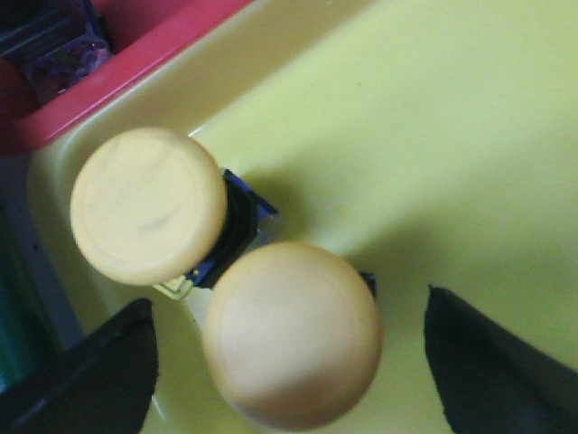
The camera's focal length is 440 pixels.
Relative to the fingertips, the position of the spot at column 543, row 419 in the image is lower.
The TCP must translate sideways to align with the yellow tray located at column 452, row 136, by 0.061 m right.
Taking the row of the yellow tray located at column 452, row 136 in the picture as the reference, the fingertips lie below it.
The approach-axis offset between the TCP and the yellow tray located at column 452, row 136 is 0.073 m.
